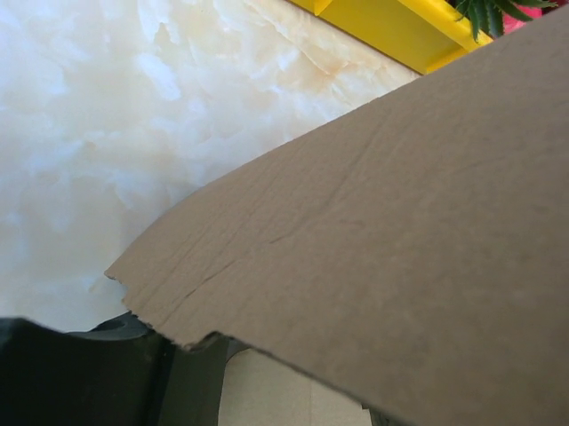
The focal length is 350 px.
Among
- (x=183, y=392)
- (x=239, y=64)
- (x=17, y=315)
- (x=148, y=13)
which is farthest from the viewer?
(x=239, y=64)

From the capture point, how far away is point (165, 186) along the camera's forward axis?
0.16 m

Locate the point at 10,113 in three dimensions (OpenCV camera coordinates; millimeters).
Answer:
(-108, -39, 133)

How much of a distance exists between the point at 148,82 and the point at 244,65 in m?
0.06

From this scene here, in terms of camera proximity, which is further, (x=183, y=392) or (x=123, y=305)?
(x=123, y=305)

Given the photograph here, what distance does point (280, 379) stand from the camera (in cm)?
17.6

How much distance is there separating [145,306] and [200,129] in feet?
0.38

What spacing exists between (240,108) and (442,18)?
15.0 cm

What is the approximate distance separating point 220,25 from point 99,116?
9.2cm

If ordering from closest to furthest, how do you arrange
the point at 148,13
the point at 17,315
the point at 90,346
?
the point at 90,346 → the point at 17,315 → the point at 148,13

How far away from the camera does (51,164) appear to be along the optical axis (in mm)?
137

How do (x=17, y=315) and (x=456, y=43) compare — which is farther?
(x=456, y=43)

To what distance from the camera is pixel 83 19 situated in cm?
15.5

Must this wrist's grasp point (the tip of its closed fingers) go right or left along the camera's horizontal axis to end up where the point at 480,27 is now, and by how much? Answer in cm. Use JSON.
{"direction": "right", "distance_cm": 13.6}

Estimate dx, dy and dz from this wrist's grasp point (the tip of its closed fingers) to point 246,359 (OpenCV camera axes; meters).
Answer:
(-0.022, 0.052, 0.019)

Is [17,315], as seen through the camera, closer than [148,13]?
Yes

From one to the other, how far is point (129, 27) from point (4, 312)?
0.14 m

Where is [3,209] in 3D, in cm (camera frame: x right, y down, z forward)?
(-10.5, -0.2, 12.6)

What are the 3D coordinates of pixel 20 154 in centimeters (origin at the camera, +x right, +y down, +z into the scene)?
(-10.3, -2.3, 13.2)

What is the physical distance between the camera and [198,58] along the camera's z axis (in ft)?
0.61

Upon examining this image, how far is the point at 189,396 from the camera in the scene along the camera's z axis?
8.1 centimetres

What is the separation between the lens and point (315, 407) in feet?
0.61

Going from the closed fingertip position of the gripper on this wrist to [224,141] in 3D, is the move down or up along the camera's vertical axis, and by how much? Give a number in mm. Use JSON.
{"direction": "up", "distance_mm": 58}

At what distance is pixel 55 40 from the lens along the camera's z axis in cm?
14.7

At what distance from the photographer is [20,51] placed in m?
0.14

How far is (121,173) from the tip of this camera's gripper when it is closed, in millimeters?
83

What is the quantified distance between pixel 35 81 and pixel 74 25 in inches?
1.31
